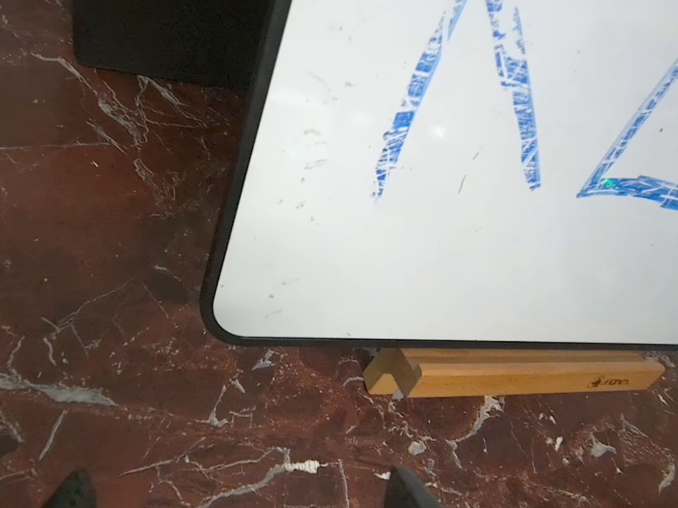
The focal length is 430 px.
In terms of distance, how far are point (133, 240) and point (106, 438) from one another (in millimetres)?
106

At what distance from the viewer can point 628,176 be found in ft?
0.775

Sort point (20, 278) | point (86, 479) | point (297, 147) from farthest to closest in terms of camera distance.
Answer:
point (20, 278)
point (297, 147)
point (86, 479)

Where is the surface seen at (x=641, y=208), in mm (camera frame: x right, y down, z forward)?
(144, -22, 255)

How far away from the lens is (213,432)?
0.735 feet

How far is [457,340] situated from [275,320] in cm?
11.3

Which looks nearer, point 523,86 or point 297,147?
point 297,147

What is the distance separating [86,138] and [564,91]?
0.853ft

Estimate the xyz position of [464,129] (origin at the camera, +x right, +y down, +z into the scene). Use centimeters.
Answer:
(4.5, -4.5, 18.1)

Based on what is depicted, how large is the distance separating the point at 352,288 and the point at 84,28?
23.6cm

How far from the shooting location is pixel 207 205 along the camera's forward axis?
28.3cm

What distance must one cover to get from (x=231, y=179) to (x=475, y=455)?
0.243 meters

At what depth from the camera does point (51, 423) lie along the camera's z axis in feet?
0.604

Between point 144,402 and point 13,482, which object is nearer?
point 13,482

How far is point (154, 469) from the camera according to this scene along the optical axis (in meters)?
0.201

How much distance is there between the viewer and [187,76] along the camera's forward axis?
0.314m

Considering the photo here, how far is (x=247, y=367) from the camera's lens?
0.249 meters

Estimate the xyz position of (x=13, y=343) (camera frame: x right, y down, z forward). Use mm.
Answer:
(-163, 43, 188)

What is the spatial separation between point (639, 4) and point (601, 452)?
0.292 meters

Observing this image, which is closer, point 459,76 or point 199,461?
point 459,76

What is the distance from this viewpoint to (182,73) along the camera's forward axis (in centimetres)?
30.9

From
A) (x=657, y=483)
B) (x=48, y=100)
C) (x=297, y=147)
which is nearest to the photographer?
(x=297, y=147)

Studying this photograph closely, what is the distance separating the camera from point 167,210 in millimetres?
265
